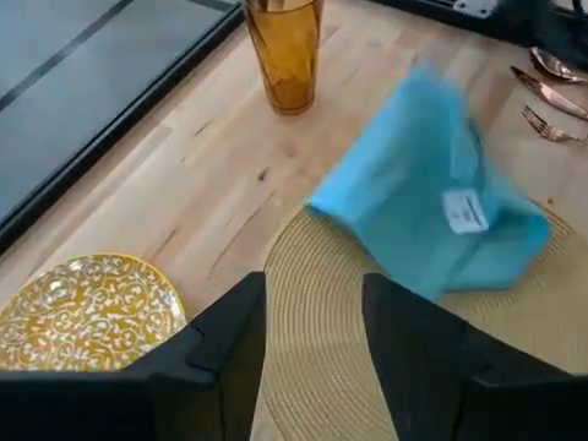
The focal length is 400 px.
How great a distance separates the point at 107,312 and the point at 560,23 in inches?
27.52

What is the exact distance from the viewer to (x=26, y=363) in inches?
14.99

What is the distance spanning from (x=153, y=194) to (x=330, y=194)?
8.55 inches

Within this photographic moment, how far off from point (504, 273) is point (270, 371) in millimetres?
249

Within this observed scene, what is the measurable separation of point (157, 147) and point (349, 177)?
0.26 meters

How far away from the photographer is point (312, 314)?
0.40m

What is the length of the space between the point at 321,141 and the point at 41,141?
5.449ft

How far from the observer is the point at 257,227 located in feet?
1.48

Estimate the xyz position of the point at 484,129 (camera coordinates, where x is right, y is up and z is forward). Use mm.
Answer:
(240, 115, 510)

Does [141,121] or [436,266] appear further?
[141,121]

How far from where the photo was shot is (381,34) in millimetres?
614

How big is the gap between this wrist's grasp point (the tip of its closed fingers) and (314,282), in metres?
0.31

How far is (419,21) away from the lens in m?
0.62

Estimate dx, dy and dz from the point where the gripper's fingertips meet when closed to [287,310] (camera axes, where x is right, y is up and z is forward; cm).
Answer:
(-1.2, -7.1, 29.0)

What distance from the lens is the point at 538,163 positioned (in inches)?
18.92

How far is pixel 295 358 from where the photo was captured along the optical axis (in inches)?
14.79

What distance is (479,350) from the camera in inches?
2.57

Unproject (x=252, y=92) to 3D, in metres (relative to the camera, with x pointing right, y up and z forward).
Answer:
(-0.059, 0.182, 0.565)

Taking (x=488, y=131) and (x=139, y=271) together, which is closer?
(x=139, y=271)

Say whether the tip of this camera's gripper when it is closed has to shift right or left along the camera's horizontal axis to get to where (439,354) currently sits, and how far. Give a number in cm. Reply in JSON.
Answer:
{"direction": "right", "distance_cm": 1.9}

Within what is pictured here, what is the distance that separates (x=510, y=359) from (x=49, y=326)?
17.66 inches

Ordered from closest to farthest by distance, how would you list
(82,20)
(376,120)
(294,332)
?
(294,332) → (376,120) → (82,20)

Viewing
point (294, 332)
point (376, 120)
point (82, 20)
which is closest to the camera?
point (294, 332)

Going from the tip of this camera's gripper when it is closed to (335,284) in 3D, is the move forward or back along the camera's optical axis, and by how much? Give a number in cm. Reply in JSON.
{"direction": "forward", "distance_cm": 30.1}

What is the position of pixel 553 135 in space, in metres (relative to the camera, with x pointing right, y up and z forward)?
(0.318, 0.105, 0.500)

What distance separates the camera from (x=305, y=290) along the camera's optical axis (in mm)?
409
